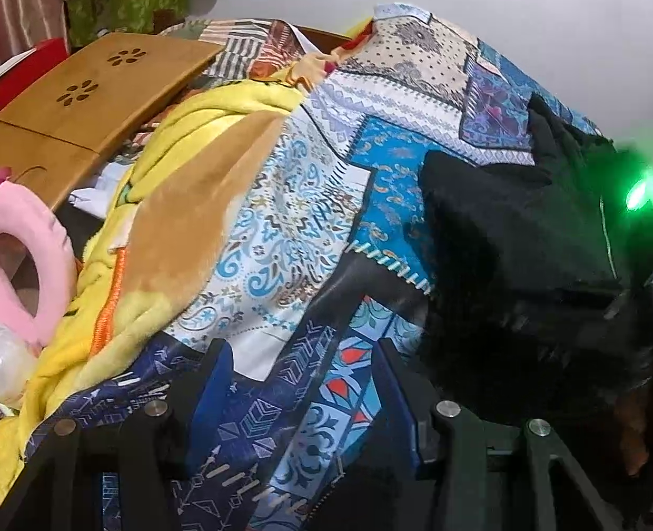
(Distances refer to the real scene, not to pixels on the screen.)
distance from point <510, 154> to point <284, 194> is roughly 364 mm
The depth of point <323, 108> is 364 mm.
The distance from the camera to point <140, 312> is 168 mm.
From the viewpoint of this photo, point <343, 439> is 180 mm away.
